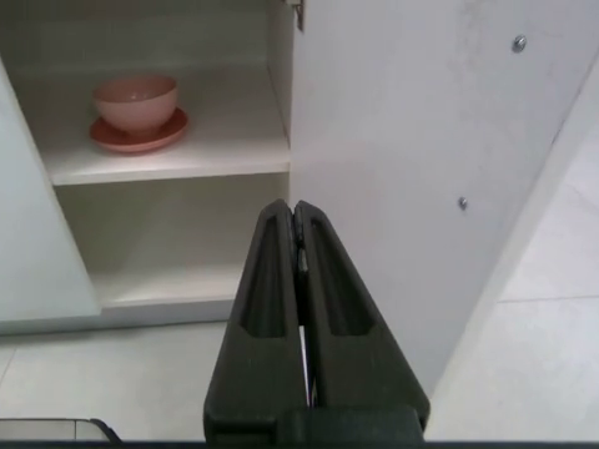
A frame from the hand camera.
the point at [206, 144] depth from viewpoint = 26.3 in
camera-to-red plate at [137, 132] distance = 25.8 in
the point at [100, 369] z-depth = 30.5 in
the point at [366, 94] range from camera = 14.2 in
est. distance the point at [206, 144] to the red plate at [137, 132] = 4.5 in
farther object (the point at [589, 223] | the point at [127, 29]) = the point at [589, 223]
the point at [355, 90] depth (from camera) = 15.0 in
